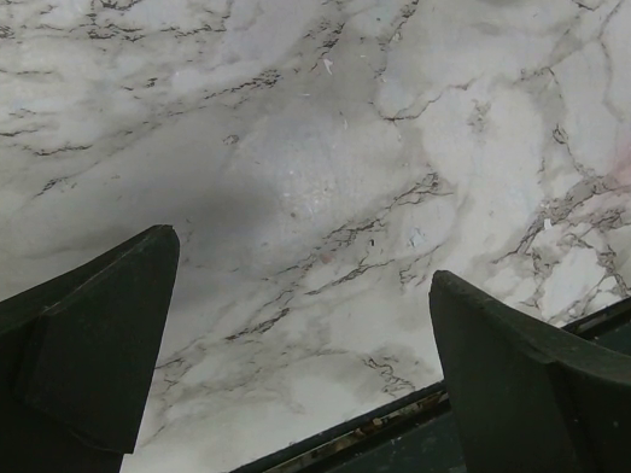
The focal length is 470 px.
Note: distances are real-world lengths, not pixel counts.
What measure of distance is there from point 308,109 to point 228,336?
0.102m

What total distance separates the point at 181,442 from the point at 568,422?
0.178 m

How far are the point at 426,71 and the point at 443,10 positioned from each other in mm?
28

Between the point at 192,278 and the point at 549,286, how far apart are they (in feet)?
0.709

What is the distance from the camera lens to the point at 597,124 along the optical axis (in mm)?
273

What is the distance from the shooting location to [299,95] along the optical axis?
0.193 meters

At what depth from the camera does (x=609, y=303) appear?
1.048 feet

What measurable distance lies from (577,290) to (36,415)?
12.14 inches

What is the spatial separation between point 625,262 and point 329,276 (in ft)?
0.736

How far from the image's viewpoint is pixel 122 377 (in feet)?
0.372

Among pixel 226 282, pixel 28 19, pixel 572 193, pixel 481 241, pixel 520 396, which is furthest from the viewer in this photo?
pixel 572 193

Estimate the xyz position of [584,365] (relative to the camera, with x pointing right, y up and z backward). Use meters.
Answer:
(0.043, -0.020, -0.075)

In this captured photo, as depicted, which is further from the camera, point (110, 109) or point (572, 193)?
point (572, 193)

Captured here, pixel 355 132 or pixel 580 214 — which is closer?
pixel 355 132

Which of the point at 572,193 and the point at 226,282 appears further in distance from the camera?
the point at 572,193

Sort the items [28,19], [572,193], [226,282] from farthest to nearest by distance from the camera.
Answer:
1. [572,193]
2. [226,282]
3. [28,19]

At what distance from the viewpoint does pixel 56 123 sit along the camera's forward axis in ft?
0.520

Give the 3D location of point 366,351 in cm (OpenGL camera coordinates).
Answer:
(2.5, -5.8, -23.9)

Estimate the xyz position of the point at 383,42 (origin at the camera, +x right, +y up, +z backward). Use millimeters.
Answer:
(29, 84, -203)

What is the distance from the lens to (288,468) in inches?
9.43

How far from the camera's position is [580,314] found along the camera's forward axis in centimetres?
30.8

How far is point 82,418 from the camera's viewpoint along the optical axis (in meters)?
0.094

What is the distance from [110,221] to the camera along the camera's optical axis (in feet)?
0.569
